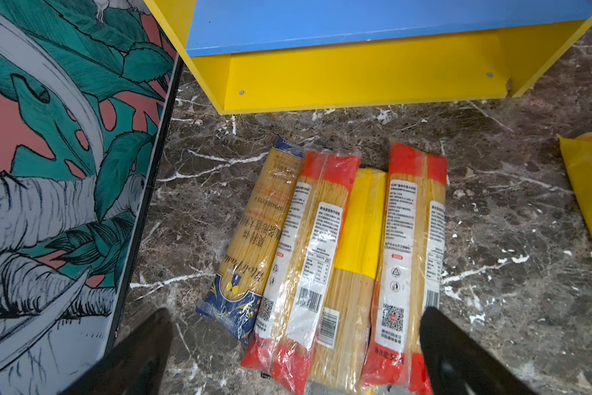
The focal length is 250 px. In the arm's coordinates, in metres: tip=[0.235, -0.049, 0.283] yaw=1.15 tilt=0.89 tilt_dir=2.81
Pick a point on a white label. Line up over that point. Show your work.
White label: at (304, 316)
Going straight down, the gripper lands at: (316, 303)
Gap right in the image ≈ -0.015 m
Gap up in the image ≈ -0.013 m
Image right, in the arm's axes = (cos(yaw), sin(yaw)) = (cos(1.15), sin(1.15)) = (0.408, 0.913)
Image up, in the arm's axes = (-sin(yaw), cos(yaw)) = (-0.913, 0.408)
Move = gap right * image right + gap up * image up = -0.015 * (0.408, 0.913) + (-0.013) * (-0.913, 0.408) = (0.006, -0.019) m
Target = tip + move = (0.235, -0.049) + (0.006, -0.019) = (0.241, -0.068) m
Distance to move = sqrt(0.006^2 + (-0.019)^2) = 0.01992 m
Lined up before the move (within 0.02 m)? 0.01992 < 0.02, so yes
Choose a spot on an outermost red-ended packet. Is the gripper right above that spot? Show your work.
Outermost red-ended packet: at (407, 288)
Going straight down, the gripper lands at: (316, 303)
Gap right in the image ≈ 0.107 m
Gap up in the image ≈ 0.015 m
Image right, in the arm's axes = (cos(yaw), sin(yaw)) = (cos(1.15), sin(1.15)) = (0.408, 0.913)
Image up, in the arm's axes = (-sin(yaw), cos(yaw)) = (-0.913, 0.408)
Move = gap right * image right + gap up * image up = 0.107 * (0.408, 0.913) + 0.015 * (-0.913, 0.408) = (0.030, 0.104) m
Target = tip + move = (0.235, -0.049) + (0.030, 0.104) = (0.265, 0.055) m
Distance to move = sqrt(0.030^2 + 0.104^2) = 0.108 m
Lined up (within 0.02 m)? 0.108 >= 0.02, so no
